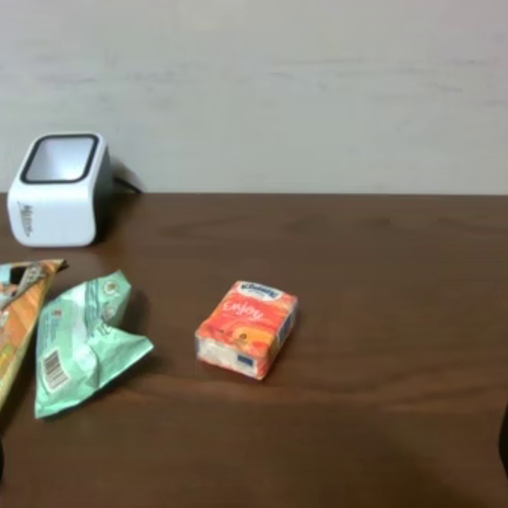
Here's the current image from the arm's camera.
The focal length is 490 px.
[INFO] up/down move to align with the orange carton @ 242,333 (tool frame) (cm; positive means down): 10.5
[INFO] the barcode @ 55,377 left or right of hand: left
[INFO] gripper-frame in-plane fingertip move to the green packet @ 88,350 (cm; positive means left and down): [9.8, 10.4]
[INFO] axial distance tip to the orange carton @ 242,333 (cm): 21.1
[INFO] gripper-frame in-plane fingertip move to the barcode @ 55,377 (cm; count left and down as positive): [11.8, 11.9]
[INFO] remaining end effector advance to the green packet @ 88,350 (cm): 18.9
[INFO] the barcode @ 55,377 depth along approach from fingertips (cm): 18.0
